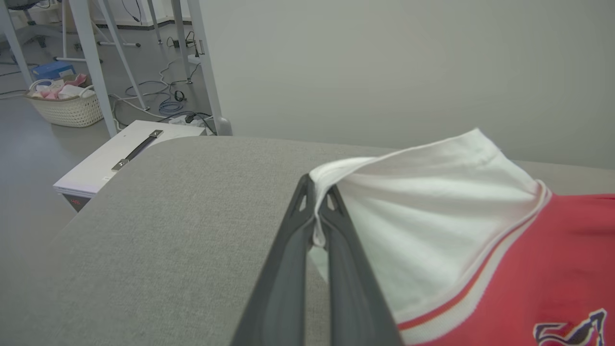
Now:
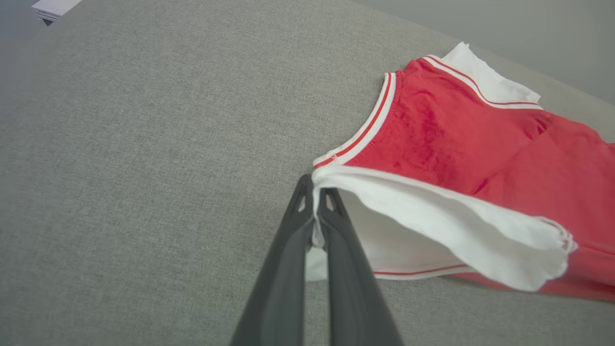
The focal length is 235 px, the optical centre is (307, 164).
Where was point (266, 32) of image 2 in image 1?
[253, 212]
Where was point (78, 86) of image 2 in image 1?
[74, 320]
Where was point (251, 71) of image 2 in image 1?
[240, 265]
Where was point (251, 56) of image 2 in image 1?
[240, 246]
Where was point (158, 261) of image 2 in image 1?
out of view
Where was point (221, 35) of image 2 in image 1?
[212, 226]
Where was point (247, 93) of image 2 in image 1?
[237, 295]
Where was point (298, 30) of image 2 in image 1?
[283, 200]
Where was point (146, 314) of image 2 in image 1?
out of view
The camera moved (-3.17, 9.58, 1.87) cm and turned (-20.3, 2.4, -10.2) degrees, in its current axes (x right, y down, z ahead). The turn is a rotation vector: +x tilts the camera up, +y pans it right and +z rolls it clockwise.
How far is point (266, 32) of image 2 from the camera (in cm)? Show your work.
Match in image 1: (253, 212)
Lens distortion: small
With the camera's turn undone = (253, 212) rotated by (20.3, -2.4, 10.2) degrees = (242, 117)
Parallax in y = 117 - 32 = 85 px
Pixels from centre = 117 - 164 = -47 px
Depth = (focal length × move down - pixels from centre × move ahead) / parallax = (235 × 9.58 - (-47) × 1.87) / 85 = (2251.3 - (-87.89)) / 85 = 2339.19 / 85 = 27.5 cm
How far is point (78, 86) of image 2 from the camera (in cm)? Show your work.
Match in image 1: (74, 320)
Lens distortion: too large to triangulate
Depth ≈ 19.8 cm
